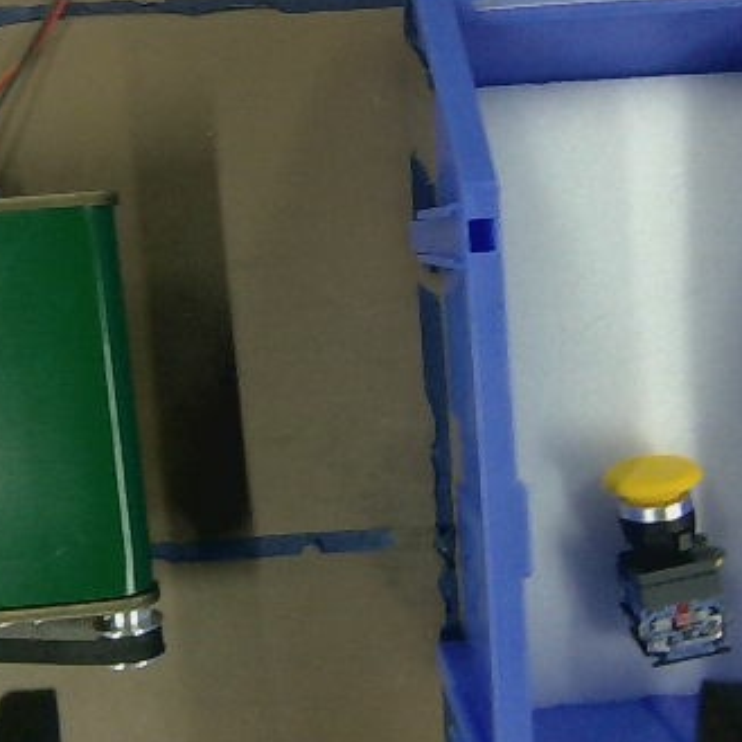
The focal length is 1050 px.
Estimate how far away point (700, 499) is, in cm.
43.9
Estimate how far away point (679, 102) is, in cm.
42.5
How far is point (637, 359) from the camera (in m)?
0.434
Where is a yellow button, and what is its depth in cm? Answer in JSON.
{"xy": [648, 479], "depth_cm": 41.4}
